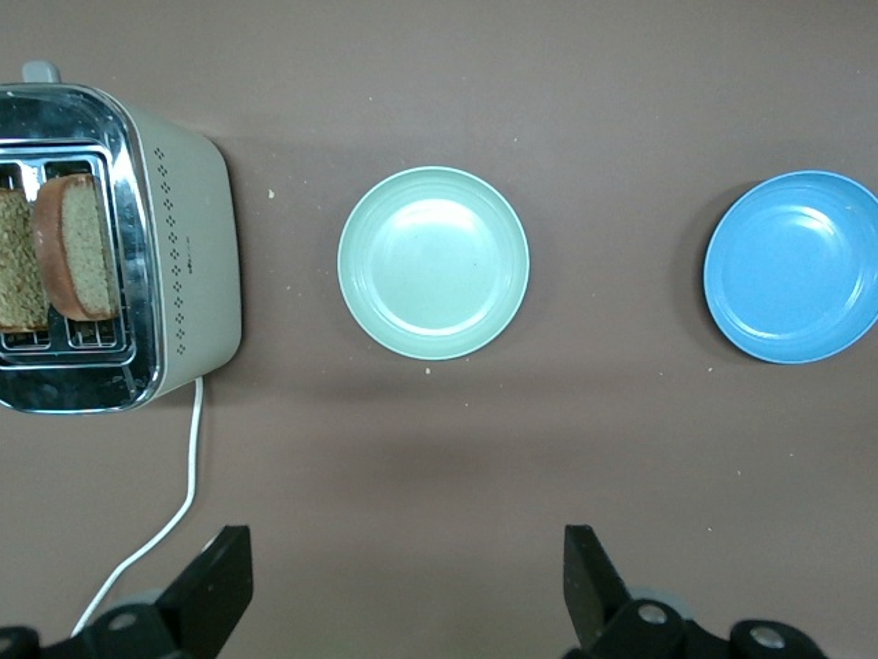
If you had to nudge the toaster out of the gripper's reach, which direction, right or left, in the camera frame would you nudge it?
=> left
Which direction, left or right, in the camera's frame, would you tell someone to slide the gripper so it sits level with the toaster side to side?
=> left
